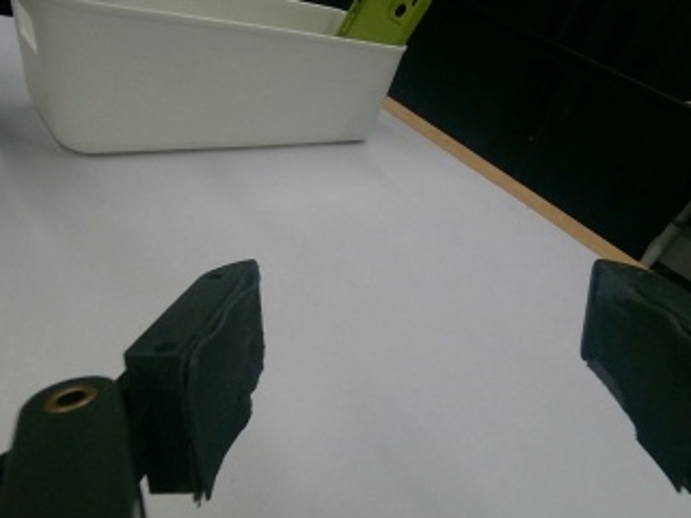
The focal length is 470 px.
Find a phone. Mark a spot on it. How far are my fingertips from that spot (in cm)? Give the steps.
Where the fingertips would meet: pixel (418, 286), depth ≈ 11.2 cm
Phone: pixel (374, 24), depth ≈ 41.5 cm
Ahead = object depth - fingertip depth = 41.5 - 11.2 = 30.3 cm
Right of the fingertips ≈ -1.5 cm
Down from the fingertips ≈ -21.4 cm
Total distance = √(ahead² + right² + down²) = √(30.3² + (-1.5)² + (-21.4)²) = 37.1 cm
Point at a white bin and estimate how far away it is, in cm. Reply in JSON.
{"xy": [160, 74], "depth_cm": 28.9}
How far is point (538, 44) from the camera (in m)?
1.162
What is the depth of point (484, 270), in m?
0.343
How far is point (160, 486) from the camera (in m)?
0.068
